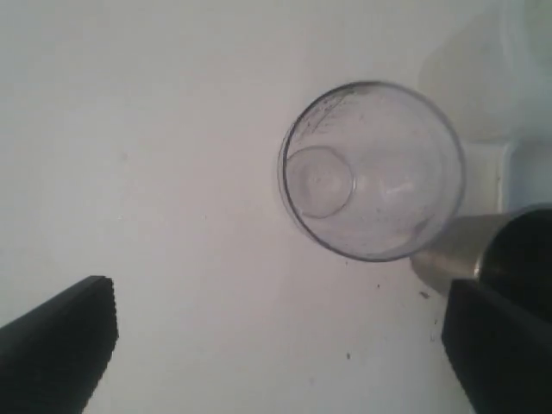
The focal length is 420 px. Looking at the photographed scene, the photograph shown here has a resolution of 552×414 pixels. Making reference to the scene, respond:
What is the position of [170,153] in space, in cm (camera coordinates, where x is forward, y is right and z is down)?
(33.0, -8.1, -2.7)

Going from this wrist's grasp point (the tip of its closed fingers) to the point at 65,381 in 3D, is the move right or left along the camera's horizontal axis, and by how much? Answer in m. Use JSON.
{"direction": "left", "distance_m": 0.046}

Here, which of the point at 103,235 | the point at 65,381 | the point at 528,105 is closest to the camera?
the point at 65,381

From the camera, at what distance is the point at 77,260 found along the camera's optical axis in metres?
0.318

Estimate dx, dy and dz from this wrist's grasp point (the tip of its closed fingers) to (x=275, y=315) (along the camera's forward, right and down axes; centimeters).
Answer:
(21.1, -0.1, 6.7)

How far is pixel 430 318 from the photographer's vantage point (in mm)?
343

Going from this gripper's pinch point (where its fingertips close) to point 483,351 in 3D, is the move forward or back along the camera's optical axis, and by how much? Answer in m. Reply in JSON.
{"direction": "back", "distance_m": 0.024}

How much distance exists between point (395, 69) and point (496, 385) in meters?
0.301

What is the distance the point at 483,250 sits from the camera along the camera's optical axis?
0.237 m

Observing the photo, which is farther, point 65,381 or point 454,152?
point 454,152

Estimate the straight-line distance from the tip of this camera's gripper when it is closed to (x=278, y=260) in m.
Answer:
0.214

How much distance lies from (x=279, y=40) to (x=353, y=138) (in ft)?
0.326

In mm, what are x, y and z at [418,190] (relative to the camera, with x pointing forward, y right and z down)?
(346, 117, 2)

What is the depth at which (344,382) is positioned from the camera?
13.15 inches

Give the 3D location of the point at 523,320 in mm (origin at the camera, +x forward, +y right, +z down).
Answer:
(90, 52, 28)

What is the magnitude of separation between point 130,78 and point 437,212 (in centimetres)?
26.5

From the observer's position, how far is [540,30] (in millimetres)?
225

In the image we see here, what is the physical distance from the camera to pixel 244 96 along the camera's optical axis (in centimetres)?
33.9

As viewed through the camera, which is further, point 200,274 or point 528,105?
point 200,274

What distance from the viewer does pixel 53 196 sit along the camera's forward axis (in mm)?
319

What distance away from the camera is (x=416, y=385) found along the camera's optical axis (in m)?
0.339

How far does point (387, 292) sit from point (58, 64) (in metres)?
0.312

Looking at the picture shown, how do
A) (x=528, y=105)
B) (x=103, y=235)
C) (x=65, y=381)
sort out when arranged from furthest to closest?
1. (x=103, y=235)
2. (x=528, y=105)
3. (x=65, y=381)

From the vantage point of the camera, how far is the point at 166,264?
1.064 ft

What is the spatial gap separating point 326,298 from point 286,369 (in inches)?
2.43

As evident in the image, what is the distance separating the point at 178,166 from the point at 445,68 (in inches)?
9.05
